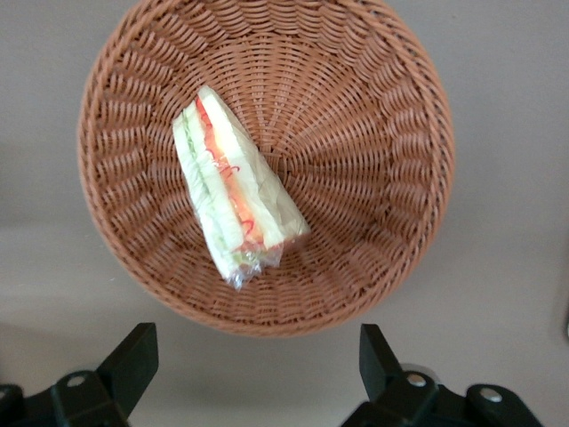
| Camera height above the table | 31.7 centimetres |
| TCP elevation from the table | 17.6 centimetres |
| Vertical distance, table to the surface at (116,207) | 4.2 centimetres |
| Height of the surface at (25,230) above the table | 0.0 centimetres |
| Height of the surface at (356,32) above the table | 3.9 centimetres |
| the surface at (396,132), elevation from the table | 1.9 centimetres |
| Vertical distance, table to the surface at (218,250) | 11.5 centimetres |
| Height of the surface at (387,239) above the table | 3.3 centimetres |
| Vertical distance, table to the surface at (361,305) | 5.3 centimetres |
